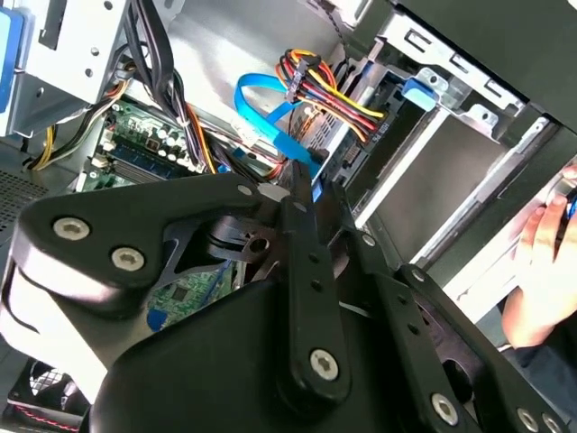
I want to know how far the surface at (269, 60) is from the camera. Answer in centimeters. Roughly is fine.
Approximately 31 centimeters.
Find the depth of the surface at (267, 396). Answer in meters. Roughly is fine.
0.06 meters.
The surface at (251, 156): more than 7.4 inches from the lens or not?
Yes
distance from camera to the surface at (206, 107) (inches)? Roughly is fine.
I'd estimate 13 inches.
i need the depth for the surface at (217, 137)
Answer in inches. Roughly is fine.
Approximately 11 inches.
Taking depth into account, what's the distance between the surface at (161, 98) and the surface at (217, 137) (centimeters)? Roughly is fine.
Around 6 centimeters.
